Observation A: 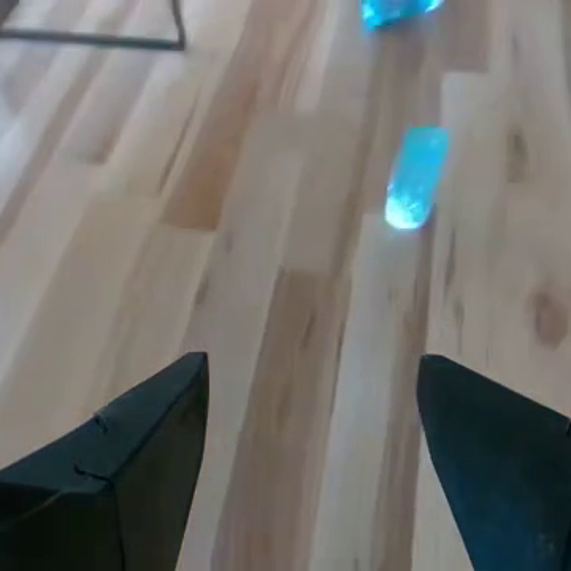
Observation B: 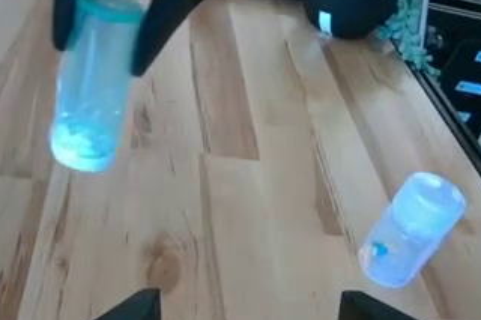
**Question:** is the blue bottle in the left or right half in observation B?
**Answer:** right

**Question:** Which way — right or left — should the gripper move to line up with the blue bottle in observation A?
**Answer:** right

